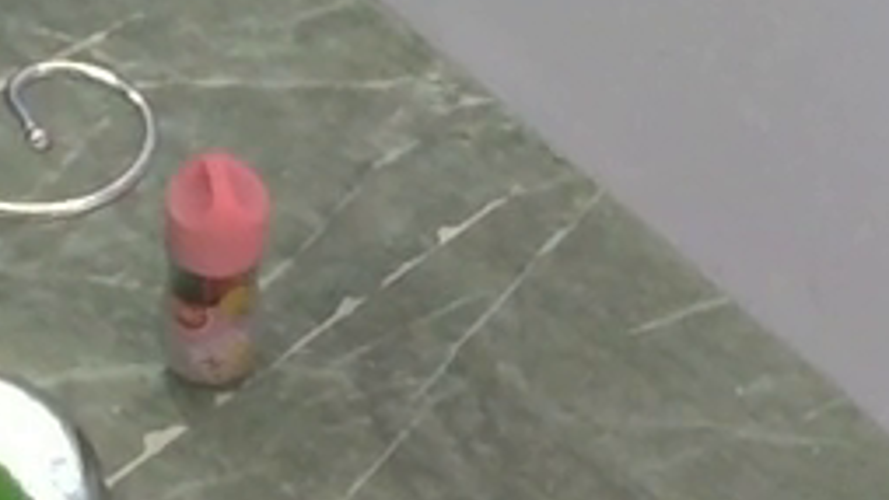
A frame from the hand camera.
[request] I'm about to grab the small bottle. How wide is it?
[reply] 4 cm or so.
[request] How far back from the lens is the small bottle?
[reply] Approximately 56 cm.
